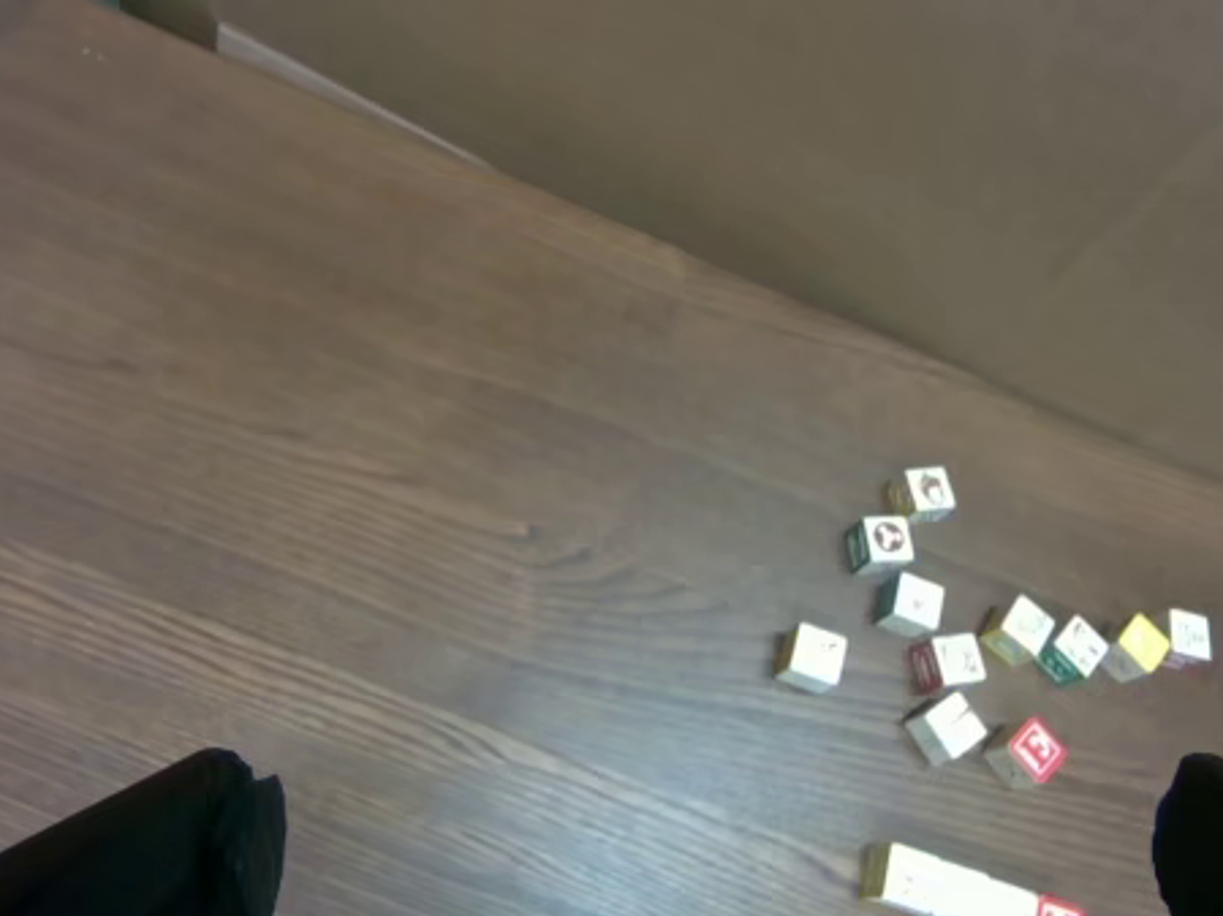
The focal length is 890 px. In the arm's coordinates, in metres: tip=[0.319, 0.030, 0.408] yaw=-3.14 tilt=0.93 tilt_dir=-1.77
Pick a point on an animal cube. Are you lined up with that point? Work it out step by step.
Animal cube: at (813, 650)
Going straight down, the gripper lands at: (472, 888)
Gap right in the image ≈ 0.183 m
Gap up in the image ≈ 0.134 m
Image right, in the arm's axes = (cos(yaw), sin(yaw)) = (cos(-3.14), sin(-3.14)) = (-1.000, -0.002)
Image up, in the arm's axes = (-sin(yaw), cos(yaw)) = (0.002, -1.000)
Move = gap right · image right + gap up · image up = 0.183 · (-1.000, -0.002) + 0.134 · (0.002, -1.000) = (-0.183, -0.134) m
Goal = tip + move = (0.319, 0.030) + (-0.183, -0.134) = (0.136, -0.104) m
Length of the move = √((-0.183)² + (-0.134)²) = 0.227 m
Lined up (within 0.02 m)? 0.227 ≥ 0.02, so no
